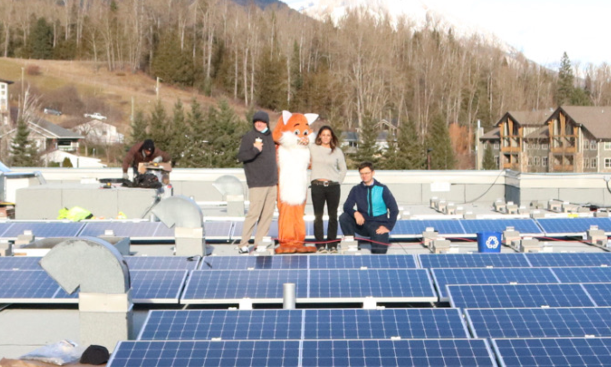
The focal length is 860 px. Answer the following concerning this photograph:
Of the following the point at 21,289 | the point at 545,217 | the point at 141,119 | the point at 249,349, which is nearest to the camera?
the point at 249,349

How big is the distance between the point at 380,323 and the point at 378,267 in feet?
9.22

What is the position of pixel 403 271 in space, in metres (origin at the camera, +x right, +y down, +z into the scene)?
(0.97, 0.87, 8.45)

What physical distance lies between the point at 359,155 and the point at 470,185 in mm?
35237

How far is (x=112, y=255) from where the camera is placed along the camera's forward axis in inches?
248

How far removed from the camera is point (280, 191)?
11.2 m

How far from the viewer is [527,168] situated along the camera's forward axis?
257ft

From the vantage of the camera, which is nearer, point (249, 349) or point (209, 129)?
point (249, 349)

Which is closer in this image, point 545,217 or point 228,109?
point 545,217

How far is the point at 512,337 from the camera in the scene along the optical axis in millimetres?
6336

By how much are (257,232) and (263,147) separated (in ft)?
4.31

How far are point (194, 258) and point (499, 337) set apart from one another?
448 cm

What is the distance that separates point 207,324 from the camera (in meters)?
6.45

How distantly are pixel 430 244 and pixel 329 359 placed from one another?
711 cm

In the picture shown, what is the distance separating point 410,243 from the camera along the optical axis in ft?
43.6

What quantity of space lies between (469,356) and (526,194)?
17.3 metres

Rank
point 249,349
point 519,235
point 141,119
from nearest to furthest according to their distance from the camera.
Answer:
1. point 249,349
2. point 519,235
3. point 141,119

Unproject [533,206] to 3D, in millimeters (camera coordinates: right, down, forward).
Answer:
(5238, 529, 19703)

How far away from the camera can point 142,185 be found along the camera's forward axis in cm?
1689

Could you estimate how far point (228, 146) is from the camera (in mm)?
59438

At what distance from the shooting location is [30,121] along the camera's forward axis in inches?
2904

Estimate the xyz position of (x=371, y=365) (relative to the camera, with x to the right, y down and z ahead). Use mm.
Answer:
(407, 1121, 5281)
